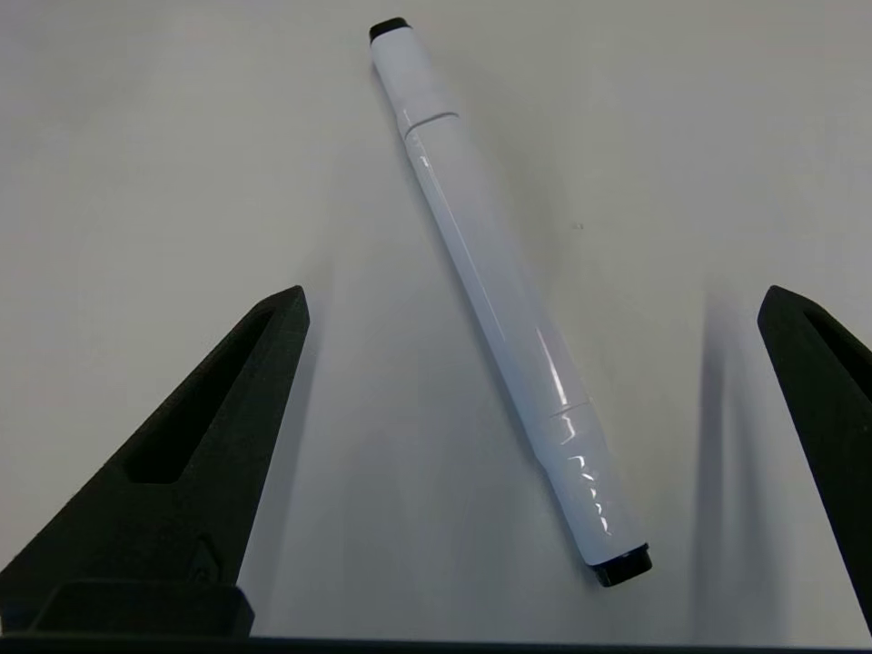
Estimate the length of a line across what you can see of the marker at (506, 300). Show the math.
Physical size: about 1.6 cm
Edge pixels: (474, 314), (534, 288)
Apparent size = sqrt((534 - 474)^2 + (314 - 288)^2) = 65 px
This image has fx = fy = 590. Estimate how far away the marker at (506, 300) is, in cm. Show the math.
Depth = focal length * physical size / apparent size = 590 * 1.6 / 65 = 14.5 cm
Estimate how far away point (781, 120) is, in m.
0.18
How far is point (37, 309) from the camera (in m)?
0.15
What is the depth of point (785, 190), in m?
0.17
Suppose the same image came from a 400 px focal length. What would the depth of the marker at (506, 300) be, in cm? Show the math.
Depth = focal length * physical size / apparent size = 400 * 1.6 / 65 = 9.8 cm
